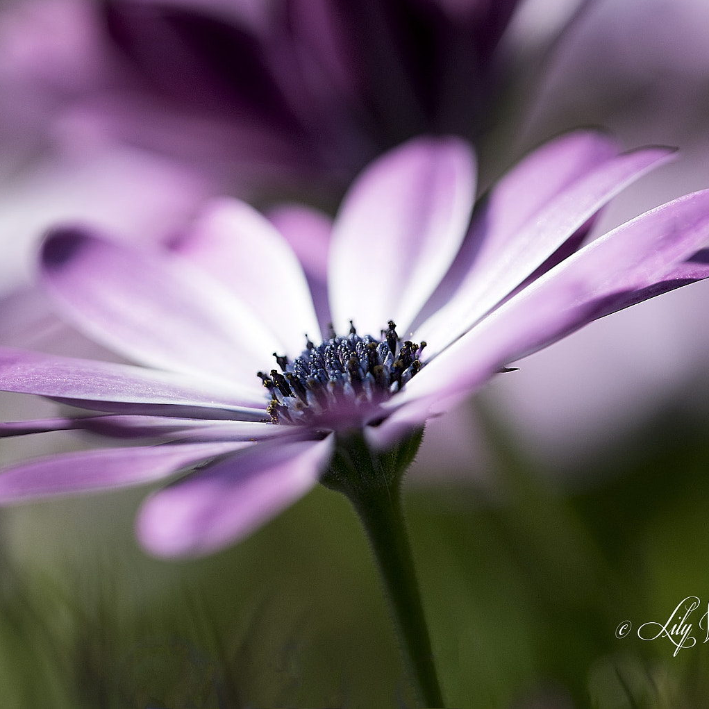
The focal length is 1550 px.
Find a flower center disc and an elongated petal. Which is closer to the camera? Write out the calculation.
Flower center disc: at (341, 378), depth ≈ 12.1 cm
Elongated petal: at (124, 427), depth ≈ 10.0 cm
Compare the depths: 10.0 < 12.1
Answer: elongated petal
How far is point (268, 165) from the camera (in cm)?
15.2
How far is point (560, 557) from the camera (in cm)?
13.8
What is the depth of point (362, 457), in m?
0.100
